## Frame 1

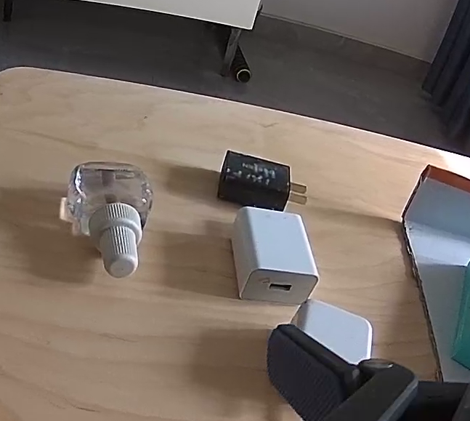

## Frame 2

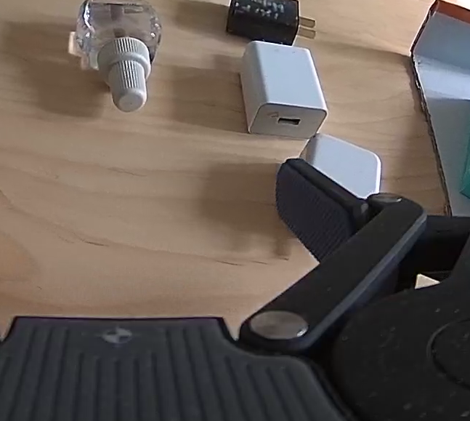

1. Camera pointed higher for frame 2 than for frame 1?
No
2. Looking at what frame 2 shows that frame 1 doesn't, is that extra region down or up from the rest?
Down
